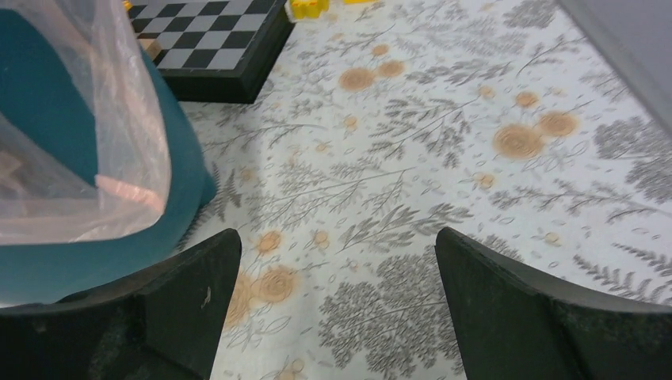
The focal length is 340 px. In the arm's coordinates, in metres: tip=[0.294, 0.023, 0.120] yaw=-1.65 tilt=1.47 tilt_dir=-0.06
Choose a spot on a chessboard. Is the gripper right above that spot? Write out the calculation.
Chessboard: at (220, 37)
Spot straight below the gripper: (369, 310)
Offset right in the image ≈ -0.161 m
Offset up in the image ≈ 0.321 m
Image right, in the arm's axes = (cos(yaw), sin(yaw)) = (cos(-1.65), sin(-1.65)) = (-0.079, -0.997)
Image up, in the arm's axes = (-sin(yaw), cos(yaw)) = (0.997, -0.079)
Move = offset right × image right + offset up × image up = -0.161 × (-0.079, -0.997) + 0.321 × (0.997, -0.079) = (0.333, 0.135) m
Goal = tip + move = (0.294, 0.023) + (0.333, 0.135) = (0.627, 0.158) m
Length of the move = √(0.333² + 0.135²) = 0.359 m
Lined up (within 0.02 m)? 0.359 ≥ 0.02, so no
